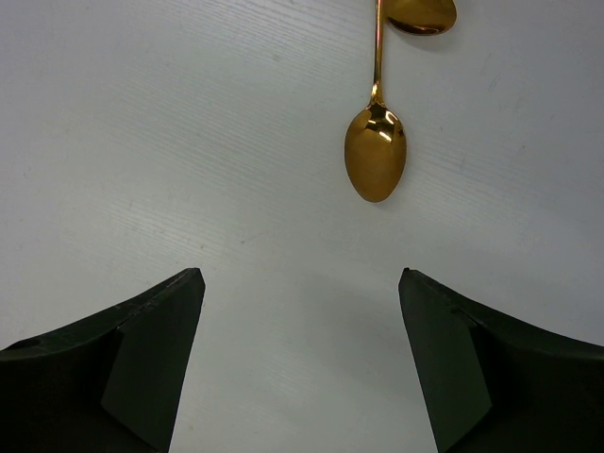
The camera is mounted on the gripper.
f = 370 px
Determine the distance from the gold spoon at 376,156 to the table at 142,142. Give it in mm.
Somewhere around 185 mm.

Is the table at 142,142 farther from the camera than the gold spoon at 376,156, or is it the other way around?
My answer is the table.

Based on this photo, what's the distance between the point at 155,91 and the point at 578,335, in mm?
I get 369 mm.

What's the distance from my viewpoint to the point at 335,137, in mm?
Maybe 271 mm.

Distance of the point at 307,14 from the lens, in mm?
256 mm, roughly.

